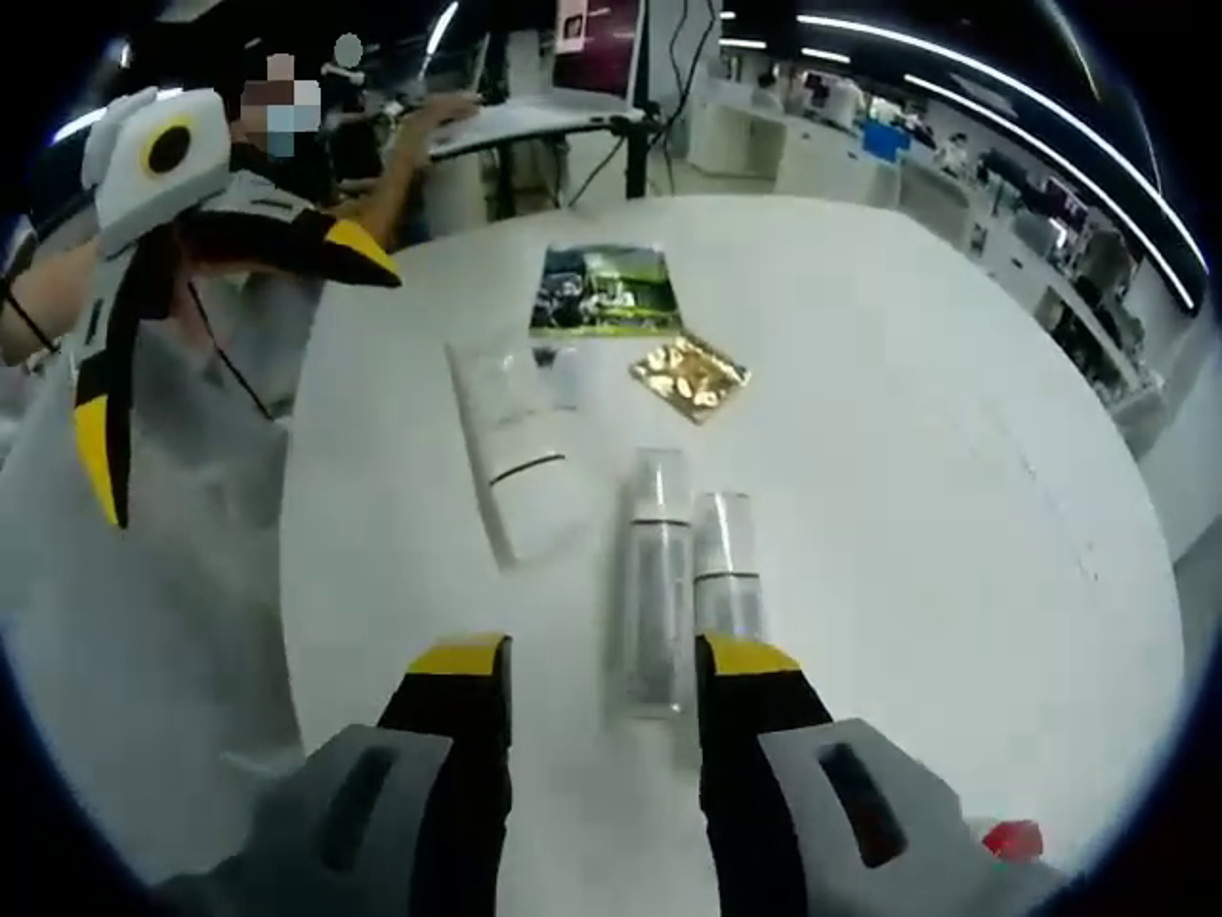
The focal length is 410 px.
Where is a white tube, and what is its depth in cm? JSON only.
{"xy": [659, 682], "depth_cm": 13.7}
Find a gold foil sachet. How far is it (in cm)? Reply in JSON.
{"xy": [690, 373], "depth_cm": 26.8}
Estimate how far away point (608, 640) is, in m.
0.170
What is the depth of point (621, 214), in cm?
44.7
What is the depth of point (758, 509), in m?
0.209
